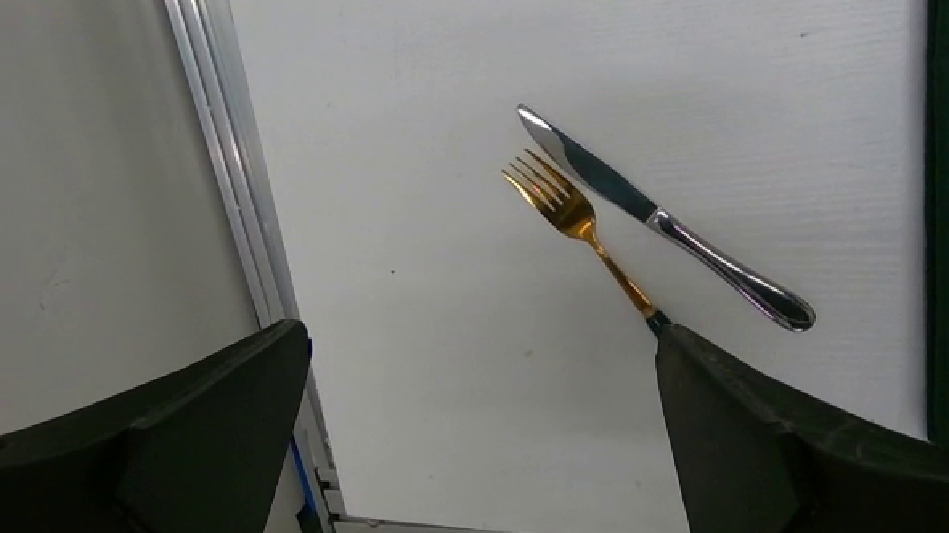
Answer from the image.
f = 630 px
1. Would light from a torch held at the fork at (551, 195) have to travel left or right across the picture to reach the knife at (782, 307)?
Right
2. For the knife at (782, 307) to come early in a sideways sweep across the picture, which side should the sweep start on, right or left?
Right
